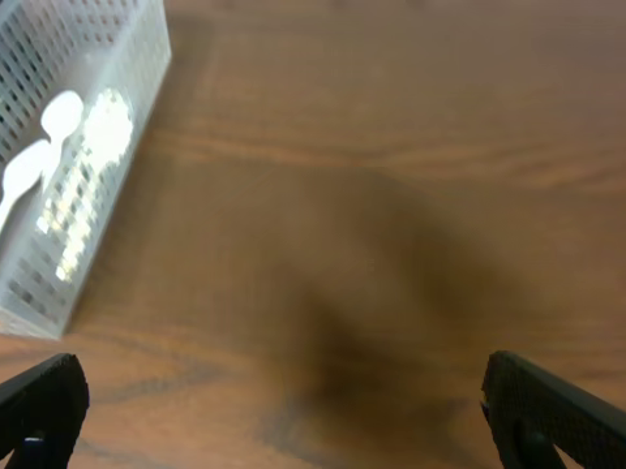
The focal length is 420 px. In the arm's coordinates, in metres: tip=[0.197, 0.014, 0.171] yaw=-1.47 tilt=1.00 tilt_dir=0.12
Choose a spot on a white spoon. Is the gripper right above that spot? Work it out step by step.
White spoon: at (21, 176)
Spot straight below the gripper: (286, 461)
Offset right in the image ≈ -0.227 m
Offset up in the image ≈ 0.215 m
Image right, in the arm's axes = (cos(yaw), sin(yaw)) = (cos(-1.47), sin(-1.47)) = (0.101, -0.995)
Image up, in the arm's axes = (-sin(yaw), cos(yaw)) = (0.995, 0.101)
Move = offset right × image right + offset up × image up = -0.227 × (0.101, -0.995) + 0.215 × (0.995, 0.101) = (0.191, 0.248) m
Goal = tip + move = (0.197, 0.014) + (0.191, 0.248) = (0.388, 0.262) m
Distance to move = √(0.191² + 0.248²) = 0.313 m
Lined up (within 0.02 m)? 0.313 ≥ 0.02, so no
